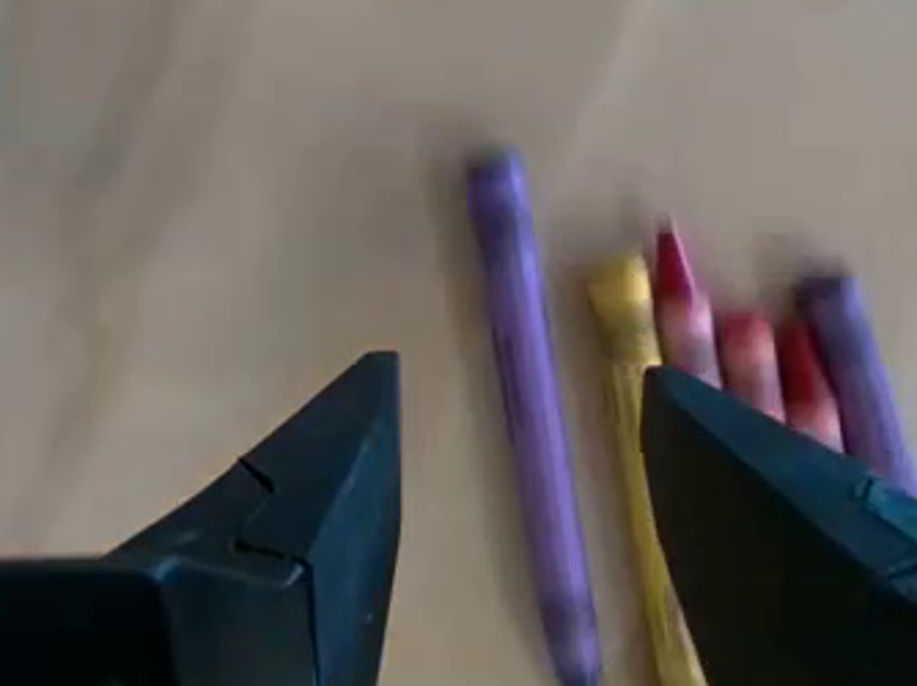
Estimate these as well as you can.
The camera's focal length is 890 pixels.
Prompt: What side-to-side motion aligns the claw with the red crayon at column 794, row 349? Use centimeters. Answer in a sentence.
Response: The horizontal offset in the image from the tool tip to the red crayon at column 794, row 349 is 4.1 centimeters right.

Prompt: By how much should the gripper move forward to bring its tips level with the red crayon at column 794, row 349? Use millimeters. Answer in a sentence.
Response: The remaining forward travel before the fingers are even with the red crayon at column 794, row 349 is 28 millimeters.

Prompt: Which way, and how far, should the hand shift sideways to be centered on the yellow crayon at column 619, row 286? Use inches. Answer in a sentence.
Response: The TCP must translate sideways to align with the yellow crayon at column 619, row 286, by 0.5 inches right.

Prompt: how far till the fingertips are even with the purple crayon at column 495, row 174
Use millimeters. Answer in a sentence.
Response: Along the gripper's pointing direction, the purple crayon at column 495, row 174 lies ahead of the fingertips by 30 millimeters.

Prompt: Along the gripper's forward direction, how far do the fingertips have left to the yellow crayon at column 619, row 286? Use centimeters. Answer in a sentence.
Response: Projected onto the approach axis, the distance from the fingertips to the yellow crayon at column 619, row 286 comes to 2.6 centimeters.

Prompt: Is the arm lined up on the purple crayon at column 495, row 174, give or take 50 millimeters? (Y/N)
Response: Y.

